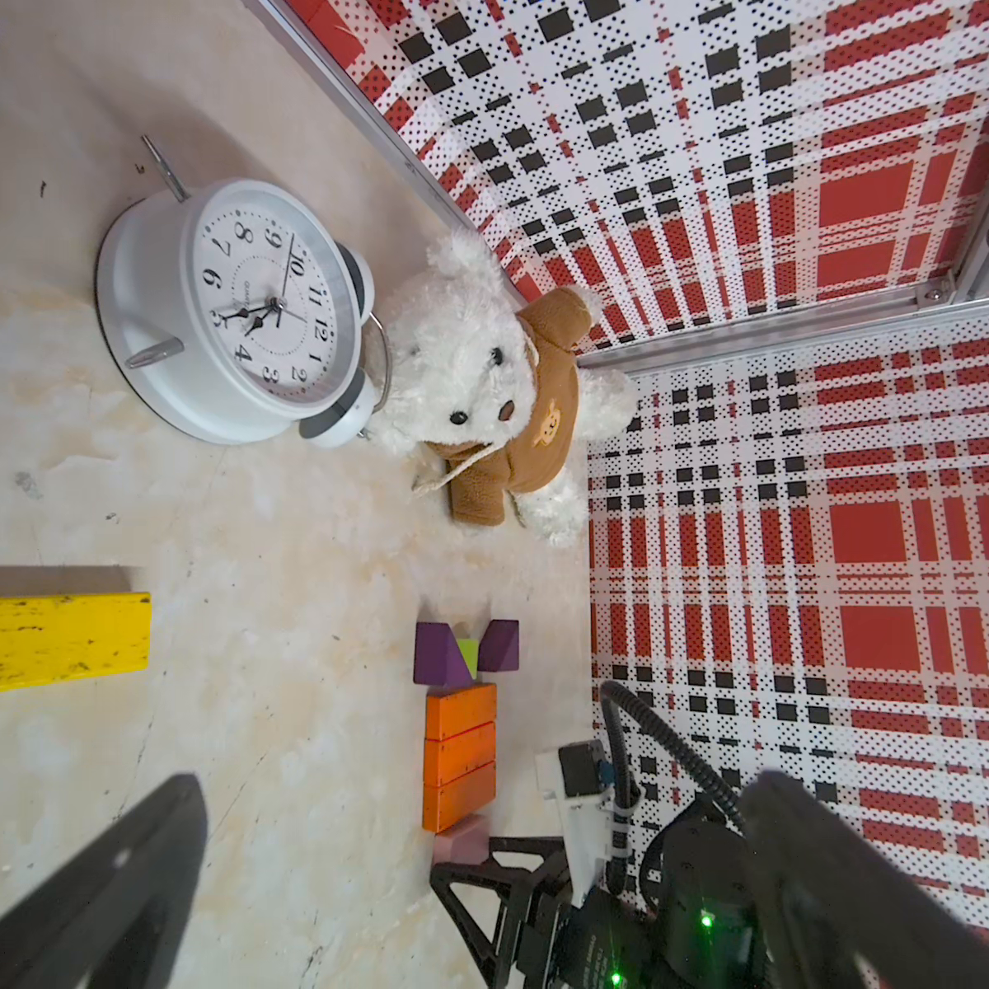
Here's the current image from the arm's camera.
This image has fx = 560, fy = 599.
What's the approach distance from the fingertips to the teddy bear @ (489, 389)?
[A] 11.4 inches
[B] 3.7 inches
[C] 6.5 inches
[A] 11.4 inches
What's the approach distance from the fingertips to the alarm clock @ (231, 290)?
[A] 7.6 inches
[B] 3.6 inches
[A] 7.6 inches
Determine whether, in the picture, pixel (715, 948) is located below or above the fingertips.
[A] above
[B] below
[B] below
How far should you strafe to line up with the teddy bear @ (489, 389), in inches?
Right 0.5 inches.
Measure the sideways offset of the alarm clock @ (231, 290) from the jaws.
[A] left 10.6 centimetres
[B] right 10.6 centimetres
[A] left 10.6 centimetres
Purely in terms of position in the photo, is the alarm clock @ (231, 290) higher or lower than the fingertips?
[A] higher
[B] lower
[A] higher
